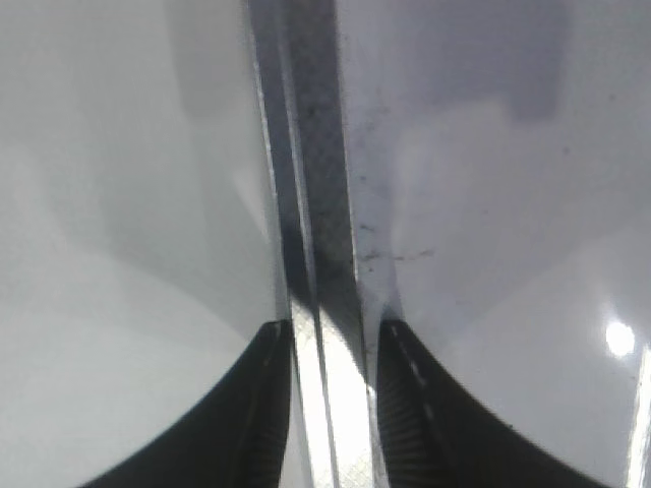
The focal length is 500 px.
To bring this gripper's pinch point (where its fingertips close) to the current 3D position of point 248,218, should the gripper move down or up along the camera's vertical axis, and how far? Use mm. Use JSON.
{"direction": "up", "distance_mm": 34}

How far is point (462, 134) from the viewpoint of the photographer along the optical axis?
11.4 centimetres

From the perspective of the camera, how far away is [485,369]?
0.448ft

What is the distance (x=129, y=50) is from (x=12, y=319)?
6.6 centimetres

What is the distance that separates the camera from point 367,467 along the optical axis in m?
0.141

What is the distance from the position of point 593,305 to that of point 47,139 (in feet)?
0.454

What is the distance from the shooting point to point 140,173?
0.109 metres

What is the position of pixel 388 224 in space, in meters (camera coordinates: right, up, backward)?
(0.015, 0.001, -0.119)

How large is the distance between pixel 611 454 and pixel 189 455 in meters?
0.141

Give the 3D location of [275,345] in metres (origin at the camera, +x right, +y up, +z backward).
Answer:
(-0.010, -0.024, -0.103)

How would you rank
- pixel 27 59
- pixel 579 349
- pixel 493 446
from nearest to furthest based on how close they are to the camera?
pixel 493 446 → pixel 27 59 → pixel 579 349

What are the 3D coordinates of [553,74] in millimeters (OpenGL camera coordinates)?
(51, 34, -113)

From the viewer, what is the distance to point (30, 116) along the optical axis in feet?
0.327

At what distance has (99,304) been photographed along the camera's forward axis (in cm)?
11.8

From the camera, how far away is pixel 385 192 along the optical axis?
11.6 centimetres

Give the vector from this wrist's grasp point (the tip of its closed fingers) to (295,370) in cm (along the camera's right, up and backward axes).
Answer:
(-1.0, -0.5, -0.9)

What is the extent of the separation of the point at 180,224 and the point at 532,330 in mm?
96

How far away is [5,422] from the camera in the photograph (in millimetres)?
124

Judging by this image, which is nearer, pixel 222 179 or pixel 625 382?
pixel 222 179

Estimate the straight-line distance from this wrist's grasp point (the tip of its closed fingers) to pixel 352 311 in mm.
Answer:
12

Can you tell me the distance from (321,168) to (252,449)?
0.198 feet

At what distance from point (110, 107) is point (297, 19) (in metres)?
0.042

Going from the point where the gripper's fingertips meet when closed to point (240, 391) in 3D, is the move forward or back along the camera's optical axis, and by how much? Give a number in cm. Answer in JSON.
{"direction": "back", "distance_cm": 3.5}

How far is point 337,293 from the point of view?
122mm

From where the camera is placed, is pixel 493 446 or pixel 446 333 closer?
pixel 493 446

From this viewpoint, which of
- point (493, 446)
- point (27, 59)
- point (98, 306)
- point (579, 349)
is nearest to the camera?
point (493, 446)

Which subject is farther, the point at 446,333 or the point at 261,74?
the point at 446,333
